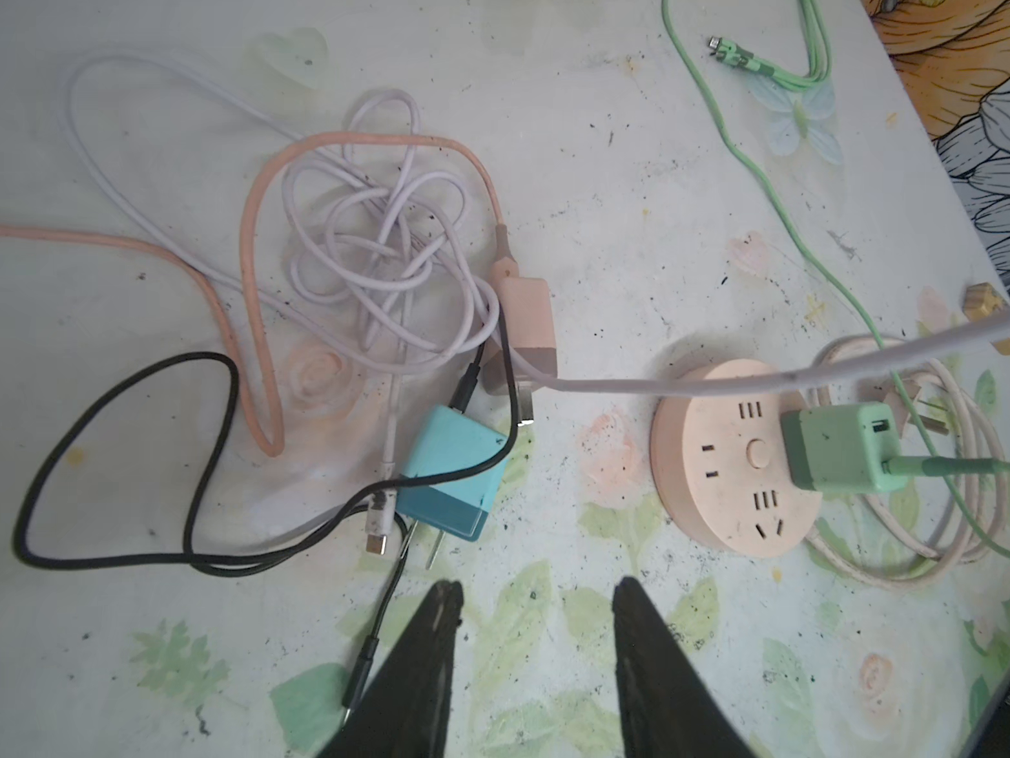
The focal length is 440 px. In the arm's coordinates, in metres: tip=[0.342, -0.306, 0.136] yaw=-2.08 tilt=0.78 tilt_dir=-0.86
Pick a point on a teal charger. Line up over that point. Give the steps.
Teal charger: pixel (456, 442)
Spot straight below the gripper: (450, 540)
Gap right in the image ≈ -0.004 m
Gap up in the image ≈ 0.041 m
Image right, in the arm's axes = (cos(yaw), sin(yaw)) = (cos(-2.08), sin(-2.08)) = (-0.487, -0.873)
Image up, in the arm's axes = (-sin(yaw), cos(yaw)) = (0.873, -0.487)
Move = gap right · image right + gap up · image up = -0.004 · (-0.487, -0.873) + 0.041 · (0.873, -0.487) = (0.038, -0.016) m
Goal = tip + move = (0.342, -0.306) + (0.038, -0.016) = (0.380, -0.322) m
Distance to move = √(0.038² + (-0.016)²) = 0.041 m
Already lined up (within 0.02 m)? 0.041 ≥ 0.02, so no
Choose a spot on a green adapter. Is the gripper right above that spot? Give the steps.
Green adapter: pixel (843, 442)
Spot straight below the gripper: (450, 540)
Gap right in the image ≈ 0.183 m
Gap up in the image ≈ 0.041 m
Image right, in the arm's axes = (cos(yaw), sin(yaw)) = (cos(-2.08), sin(-2.08)) = (-0.487, -0.873)
Image up, in the arm's axes = (-sin(yaw), cos(yaw)) = (0.873, -0.487)
Move = gap right · image right + gap up · image up = 0.183 · (-0.487, -0.873) + 0.041 · (0.873, -0.487) = (-0.053, -0.180) m
Goal = tip + move = (0.342, -0.306) + (-0.053, -0.180) = (0.289, -0.486) m
Distance to move = √((-0.053)² + (-0.180)²) = 0.188 m
Lined up (within 0.02 m)? 0.188 ≥ 0.02, so no
